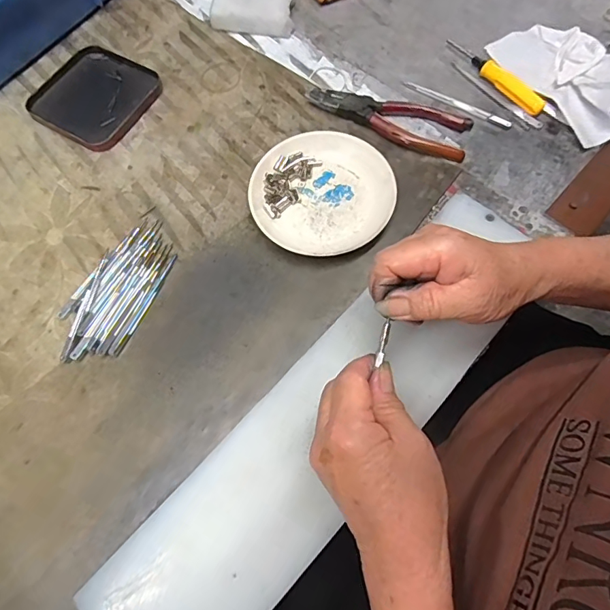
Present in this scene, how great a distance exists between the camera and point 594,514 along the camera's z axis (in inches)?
8.64

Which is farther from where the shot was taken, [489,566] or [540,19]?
[540,19]

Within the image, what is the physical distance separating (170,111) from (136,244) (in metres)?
0.15

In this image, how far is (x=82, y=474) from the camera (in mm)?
320

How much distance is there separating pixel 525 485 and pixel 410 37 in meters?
0.43

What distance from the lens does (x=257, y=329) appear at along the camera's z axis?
0.36m

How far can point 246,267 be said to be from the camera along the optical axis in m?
0.38

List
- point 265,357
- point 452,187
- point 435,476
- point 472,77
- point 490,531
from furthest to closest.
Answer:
point 472,77 > point 452,187 > point 265,357 > point 490,531 > point 435,476

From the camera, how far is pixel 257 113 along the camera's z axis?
433 mm

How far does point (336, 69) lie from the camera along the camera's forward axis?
17.62 inches

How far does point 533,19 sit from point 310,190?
0.31 m

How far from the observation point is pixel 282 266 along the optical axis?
377mm

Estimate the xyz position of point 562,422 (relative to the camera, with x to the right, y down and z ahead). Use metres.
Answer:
(0.148, 0.067, 0.272)

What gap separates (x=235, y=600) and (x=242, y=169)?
1.071 ft

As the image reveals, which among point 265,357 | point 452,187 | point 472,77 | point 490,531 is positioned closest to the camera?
point 490,531

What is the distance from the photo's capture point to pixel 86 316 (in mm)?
352

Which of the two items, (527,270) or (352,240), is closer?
(527,270)

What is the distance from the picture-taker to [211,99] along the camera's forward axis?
0.44m

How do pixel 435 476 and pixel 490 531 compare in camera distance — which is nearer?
pixel 435 476

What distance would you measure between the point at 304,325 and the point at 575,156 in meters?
0.28

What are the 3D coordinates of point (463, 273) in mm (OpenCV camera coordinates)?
(92, -19, 269)

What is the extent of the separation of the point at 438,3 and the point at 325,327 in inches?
15.03

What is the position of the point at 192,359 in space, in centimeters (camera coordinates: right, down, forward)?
(-8.6, 4.1, 34.8)
